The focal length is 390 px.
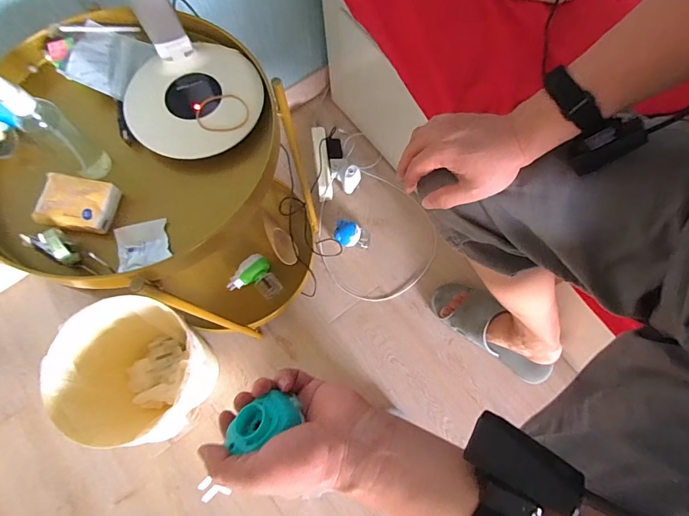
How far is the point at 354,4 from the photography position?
2.021ft

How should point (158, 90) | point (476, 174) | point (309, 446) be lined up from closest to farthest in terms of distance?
point (309, 446) → point (476, 174) → point (158, 90)

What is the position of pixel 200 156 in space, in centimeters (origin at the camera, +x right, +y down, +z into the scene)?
(-16.7, -11.8, 47.1)

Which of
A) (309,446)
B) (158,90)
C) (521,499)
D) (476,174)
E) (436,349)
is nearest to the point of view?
(521,499)

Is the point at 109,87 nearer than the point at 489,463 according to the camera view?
No

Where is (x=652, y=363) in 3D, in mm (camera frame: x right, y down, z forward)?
(346, 118, 422)

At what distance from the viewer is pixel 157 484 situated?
2.631 feet

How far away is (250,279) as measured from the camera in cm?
83.1

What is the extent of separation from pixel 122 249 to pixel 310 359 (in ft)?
1.70

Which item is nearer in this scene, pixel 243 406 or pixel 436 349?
pixel 243 406

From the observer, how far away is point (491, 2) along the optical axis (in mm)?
582

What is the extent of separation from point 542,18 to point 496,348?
60.0cm

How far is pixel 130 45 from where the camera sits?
543 mm

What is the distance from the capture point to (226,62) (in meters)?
0.51

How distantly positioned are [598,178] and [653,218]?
0.07 m

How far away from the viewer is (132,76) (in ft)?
1.73

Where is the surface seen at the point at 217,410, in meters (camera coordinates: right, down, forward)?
(-0.267, 0.324, 0.845)

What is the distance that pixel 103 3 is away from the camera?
642 mm

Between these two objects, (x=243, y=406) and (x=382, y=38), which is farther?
(x=382, y=38)

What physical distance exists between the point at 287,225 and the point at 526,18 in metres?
0.58

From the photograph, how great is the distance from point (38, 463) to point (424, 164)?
958mm

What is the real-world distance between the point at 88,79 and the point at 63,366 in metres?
0.45

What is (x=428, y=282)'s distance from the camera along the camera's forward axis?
91.2 cm
